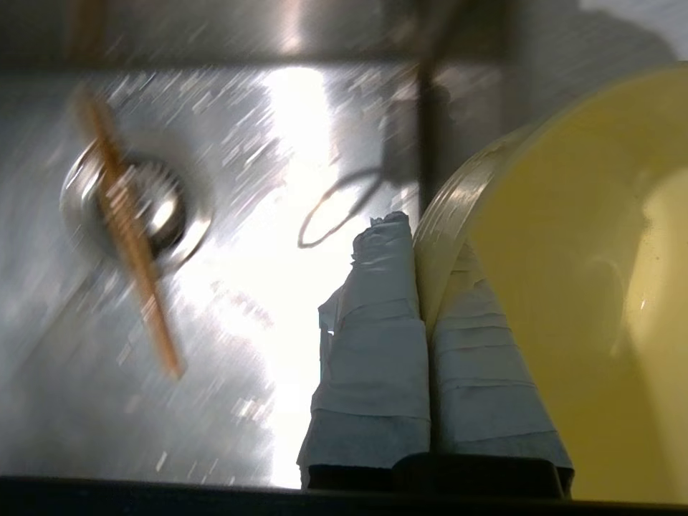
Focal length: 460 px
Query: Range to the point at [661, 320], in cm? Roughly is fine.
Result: It's about 18 cm away.
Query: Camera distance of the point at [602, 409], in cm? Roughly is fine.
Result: The camera is 17 cm from the point at [602, 409].
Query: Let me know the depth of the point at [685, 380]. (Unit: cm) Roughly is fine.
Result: The camera is 17 cm from the point at [685, 380].
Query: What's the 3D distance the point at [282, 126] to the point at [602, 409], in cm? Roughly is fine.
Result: Around 31 cm, point to point.
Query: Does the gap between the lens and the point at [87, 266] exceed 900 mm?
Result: no
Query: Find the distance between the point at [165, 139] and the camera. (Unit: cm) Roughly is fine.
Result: Close to 39 cm.
